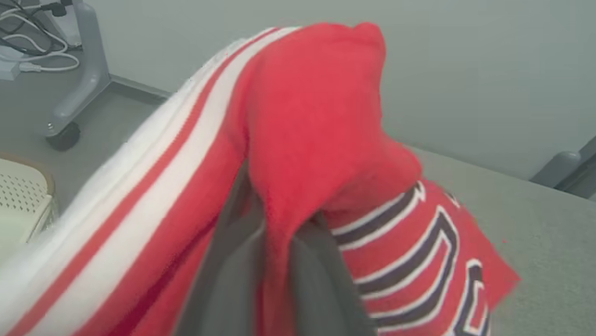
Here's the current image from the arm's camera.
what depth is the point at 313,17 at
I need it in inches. 23.9
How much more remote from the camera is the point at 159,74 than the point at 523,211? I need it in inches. 14.6
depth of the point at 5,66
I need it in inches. 30.3
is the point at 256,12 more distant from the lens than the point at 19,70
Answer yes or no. no
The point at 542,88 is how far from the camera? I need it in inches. 24.2
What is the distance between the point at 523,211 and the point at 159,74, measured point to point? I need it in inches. 26.8
